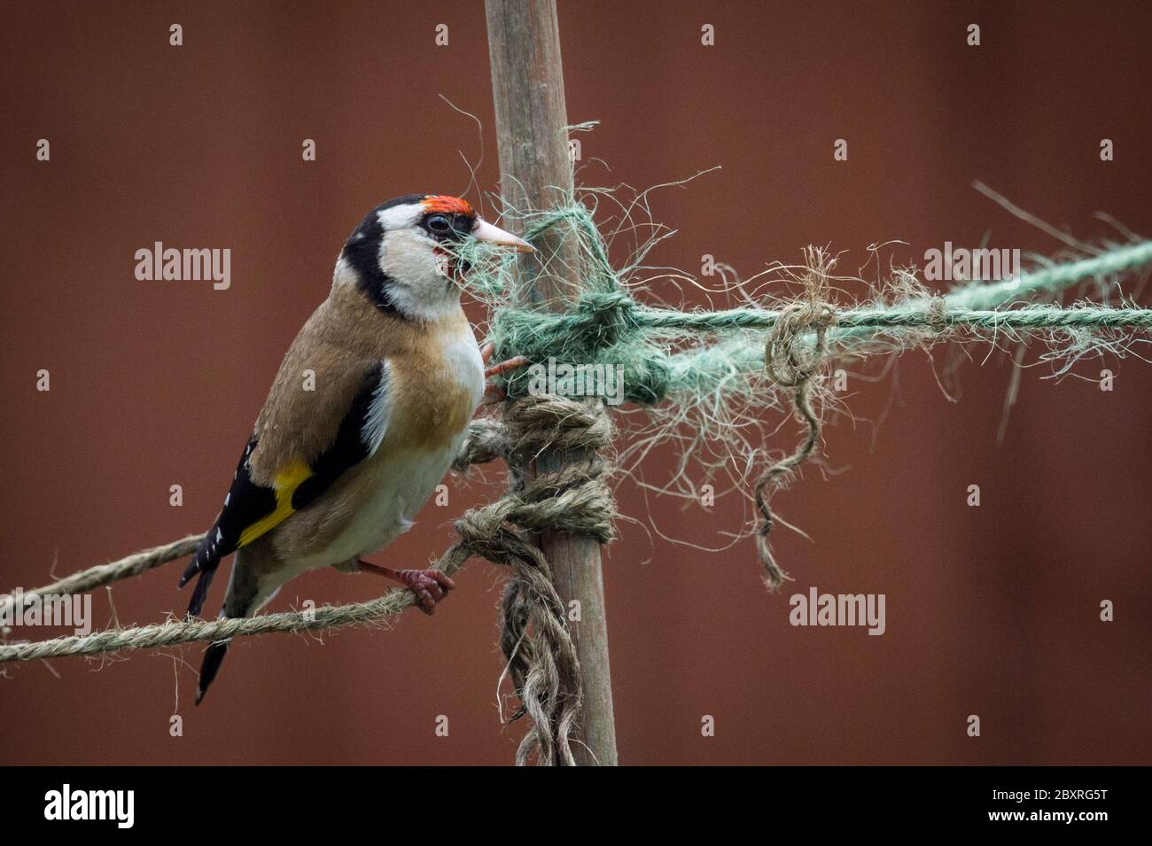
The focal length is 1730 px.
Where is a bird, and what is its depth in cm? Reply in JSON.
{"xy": [356, 415], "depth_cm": 37.6}
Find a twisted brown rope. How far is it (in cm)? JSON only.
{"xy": [799, 381], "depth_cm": 34.3}
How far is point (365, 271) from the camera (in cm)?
38.1
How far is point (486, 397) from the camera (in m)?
0.38
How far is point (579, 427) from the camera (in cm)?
35.1
